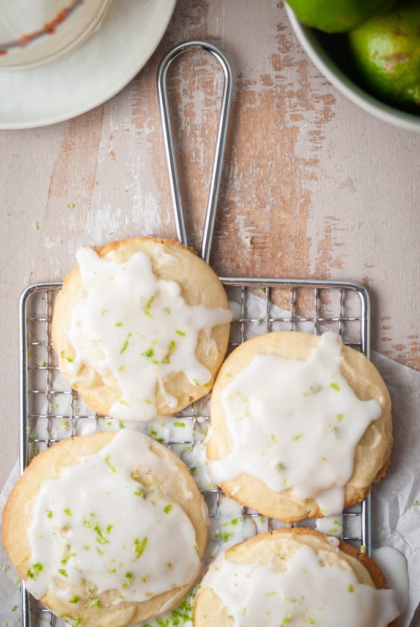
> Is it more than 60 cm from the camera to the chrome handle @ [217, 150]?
no
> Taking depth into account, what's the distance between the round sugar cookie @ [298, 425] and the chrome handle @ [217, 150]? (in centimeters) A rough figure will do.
The round sugar cookie @ [298, 425] and the chrome handle @ [217, 150] are 12 cm apart.
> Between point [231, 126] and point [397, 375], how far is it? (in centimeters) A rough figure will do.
From point [397, 375] to point [231, 126] it is 12 cm.
